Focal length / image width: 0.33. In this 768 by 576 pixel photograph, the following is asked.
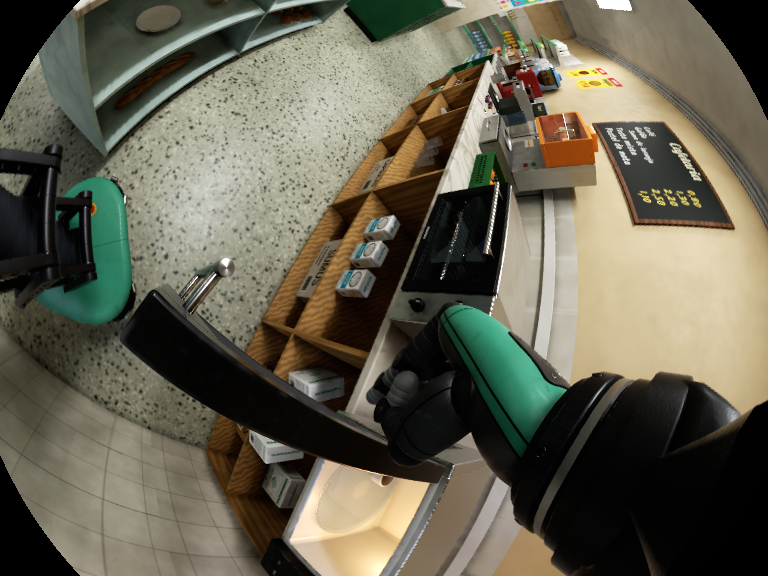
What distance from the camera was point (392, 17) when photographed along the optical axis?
54.64 inches

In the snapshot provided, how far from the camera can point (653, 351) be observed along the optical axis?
562mm

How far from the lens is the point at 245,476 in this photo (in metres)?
0.697

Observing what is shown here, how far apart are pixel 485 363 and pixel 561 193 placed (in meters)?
1.676

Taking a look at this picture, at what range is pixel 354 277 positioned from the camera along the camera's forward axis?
3.282 ft

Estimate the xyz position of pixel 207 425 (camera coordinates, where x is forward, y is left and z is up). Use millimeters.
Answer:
(954, 923, -719)

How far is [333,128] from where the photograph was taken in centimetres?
151.2

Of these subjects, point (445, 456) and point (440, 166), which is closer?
point (445, 456)

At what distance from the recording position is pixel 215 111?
90.7 cm

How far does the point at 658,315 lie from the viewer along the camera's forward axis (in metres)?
0.599

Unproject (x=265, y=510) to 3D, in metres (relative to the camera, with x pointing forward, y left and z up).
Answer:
(0.650, 0.475, -0.891)

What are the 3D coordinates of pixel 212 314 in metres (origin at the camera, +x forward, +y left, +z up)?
(1.029, 0.835, -0.129)

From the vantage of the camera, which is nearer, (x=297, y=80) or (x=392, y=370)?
(x=392, y=370)

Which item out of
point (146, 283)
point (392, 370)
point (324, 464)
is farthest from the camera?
point (146, 283)

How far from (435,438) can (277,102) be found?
1.765 m

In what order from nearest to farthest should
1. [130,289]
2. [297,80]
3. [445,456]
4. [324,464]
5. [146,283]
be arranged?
[445,456]
[324,464]
[130,289]
[146,283]
[297,80]

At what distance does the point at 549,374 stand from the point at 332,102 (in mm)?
2027

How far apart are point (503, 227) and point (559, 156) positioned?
0.923m

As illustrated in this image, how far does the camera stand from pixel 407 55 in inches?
85.13

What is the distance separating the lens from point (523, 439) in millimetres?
56

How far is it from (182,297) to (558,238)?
1483 millimetres

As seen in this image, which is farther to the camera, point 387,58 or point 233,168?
point 387,58

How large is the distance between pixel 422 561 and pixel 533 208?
65.80 inches
